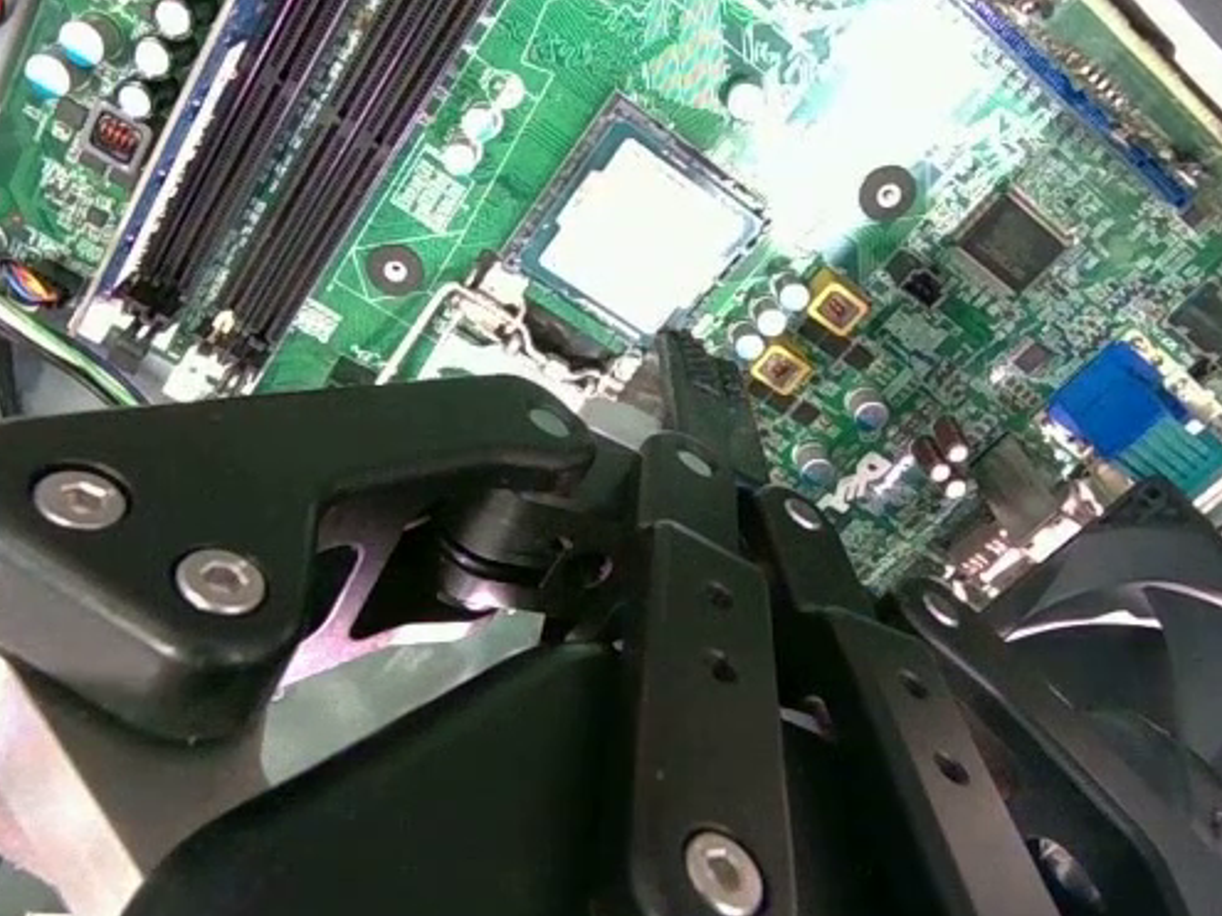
**Roughly how long would you say the blue module at (1117, 403) is, in inches? Return JSON.**
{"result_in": 1.5}

**Tell me the distance from the viewpoint to the green motherboard at (709, 33). Report lengths in inches. Return JSON.**
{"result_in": 7.4}

